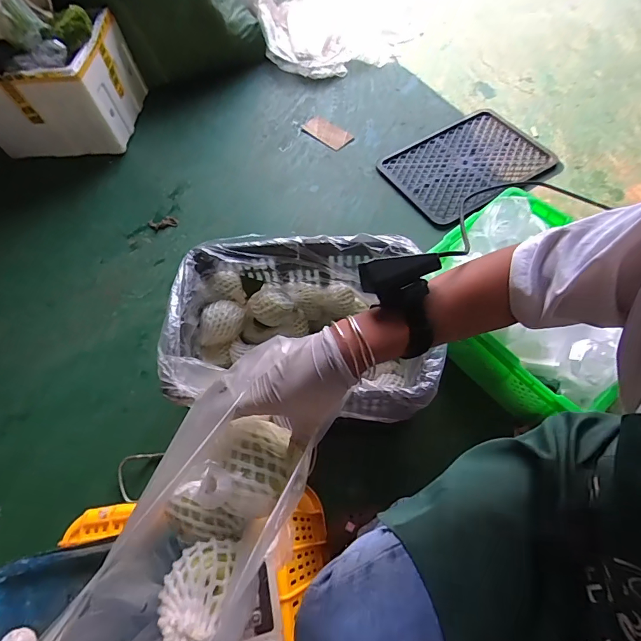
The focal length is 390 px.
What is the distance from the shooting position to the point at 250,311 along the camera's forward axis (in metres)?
0.88

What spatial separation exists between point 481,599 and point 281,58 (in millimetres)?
1919

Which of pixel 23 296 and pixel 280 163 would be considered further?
pixel 280 163

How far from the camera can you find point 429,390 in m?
0.66

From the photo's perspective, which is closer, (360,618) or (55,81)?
(360,618)

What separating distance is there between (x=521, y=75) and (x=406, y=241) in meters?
1.18

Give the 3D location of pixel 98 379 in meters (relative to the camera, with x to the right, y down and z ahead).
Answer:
(-0.577, 0.155, 1.019)

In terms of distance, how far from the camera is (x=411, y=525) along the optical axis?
430 mm

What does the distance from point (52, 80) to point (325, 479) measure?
148.7cm

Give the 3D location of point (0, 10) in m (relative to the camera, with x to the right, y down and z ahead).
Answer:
(-0.971, -0.942, 1.189)

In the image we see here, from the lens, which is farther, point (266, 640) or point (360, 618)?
point (266, 640)

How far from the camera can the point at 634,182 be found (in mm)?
1223

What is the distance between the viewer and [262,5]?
172.8cm

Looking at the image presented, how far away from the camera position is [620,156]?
49.78 inches

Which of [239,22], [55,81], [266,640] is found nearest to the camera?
[266,640]

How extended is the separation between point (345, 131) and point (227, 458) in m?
1.38

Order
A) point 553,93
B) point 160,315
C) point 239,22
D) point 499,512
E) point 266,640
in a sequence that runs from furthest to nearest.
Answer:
point 239,22
point 553,93
point 160,315
point 266,640
point 499,512

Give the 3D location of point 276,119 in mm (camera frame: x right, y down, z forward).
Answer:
(-170, -781, 1525)

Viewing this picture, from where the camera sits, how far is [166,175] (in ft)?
4.59

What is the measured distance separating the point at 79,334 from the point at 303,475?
96.9 centimetres

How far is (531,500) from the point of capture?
42.6 centimetres

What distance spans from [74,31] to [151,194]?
22.54 inches

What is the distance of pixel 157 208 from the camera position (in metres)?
1.29
